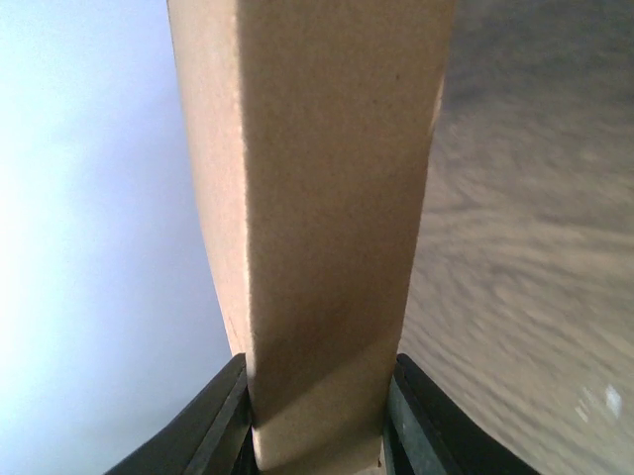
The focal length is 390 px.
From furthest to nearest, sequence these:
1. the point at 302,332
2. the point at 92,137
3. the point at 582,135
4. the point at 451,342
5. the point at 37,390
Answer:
the point at 37,390, the point at 92,137, the point at 451,342, the point at 582,135, the point at 302,332

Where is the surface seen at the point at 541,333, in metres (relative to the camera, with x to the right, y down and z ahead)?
(0.128, 0.055, 0.217)

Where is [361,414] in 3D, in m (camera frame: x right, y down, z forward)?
(0.010, 0.037, 0.081)

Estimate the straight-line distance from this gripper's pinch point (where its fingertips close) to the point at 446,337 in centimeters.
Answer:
21.6

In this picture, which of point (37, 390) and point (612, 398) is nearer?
point (612, 398)

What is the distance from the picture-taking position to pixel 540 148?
9.27 inches

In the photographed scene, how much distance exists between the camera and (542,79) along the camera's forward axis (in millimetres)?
241

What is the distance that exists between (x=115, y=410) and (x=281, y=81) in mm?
763

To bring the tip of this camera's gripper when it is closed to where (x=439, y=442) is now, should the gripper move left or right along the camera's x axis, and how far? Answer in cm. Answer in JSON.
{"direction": "right", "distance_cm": 1.7}

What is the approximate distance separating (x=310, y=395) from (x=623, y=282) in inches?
7.25

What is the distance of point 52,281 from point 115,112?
275 mm

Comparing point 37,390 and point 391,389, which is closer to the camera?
point 391,389

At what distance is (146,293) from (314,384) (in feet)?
2.075

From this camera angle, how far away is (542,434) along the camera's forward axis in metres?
0.208

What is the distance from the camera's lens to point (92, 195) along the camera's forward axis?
58.2 centimetres

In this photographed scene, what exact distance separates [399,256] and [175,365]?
0.701m

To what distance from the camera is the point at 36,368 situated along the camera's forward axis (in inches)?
23.51

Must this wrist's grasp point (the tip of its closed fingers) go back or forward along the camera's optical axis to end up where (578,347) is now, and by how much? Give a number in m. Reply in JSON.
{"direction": "forward", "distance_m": 0.103}

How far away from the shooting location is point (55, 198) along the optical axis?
1.856ft

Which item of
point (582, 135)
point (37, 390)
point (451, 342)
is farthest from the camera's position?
point (37, 390)

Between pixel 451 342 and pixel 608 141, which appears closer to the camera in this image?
pixel 608 141

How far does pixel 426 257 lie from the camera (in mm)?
319

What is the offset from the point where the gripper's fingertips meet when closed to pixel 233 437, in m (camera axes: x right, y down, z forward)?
(-0.017, 0.004, -0.022)

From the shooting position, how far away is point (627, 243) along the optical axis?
0.184 m

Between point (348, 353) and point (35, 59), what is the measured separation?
65.5cm

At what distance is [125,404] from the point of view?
66.1 cm

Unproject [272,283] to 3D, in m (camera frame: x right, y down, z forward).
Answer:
(-0.007, 0.008, 0.063)
